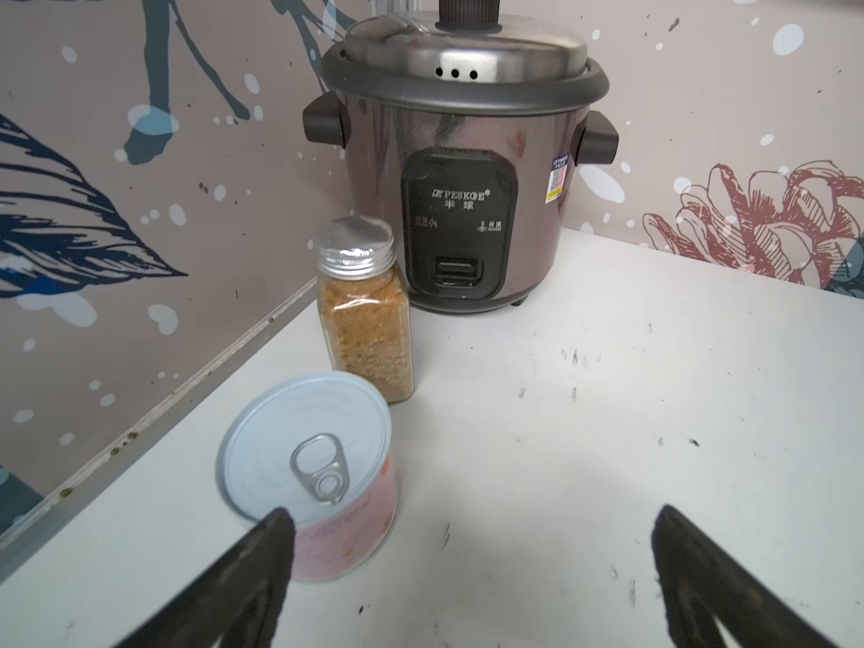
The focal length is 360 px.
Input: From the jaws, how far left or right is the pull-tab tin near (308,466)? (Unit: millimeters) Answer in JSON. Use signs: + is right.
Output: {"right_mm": -71}
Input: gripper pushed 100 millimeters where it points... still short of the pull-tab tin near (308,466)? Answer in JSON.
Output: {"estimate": false}
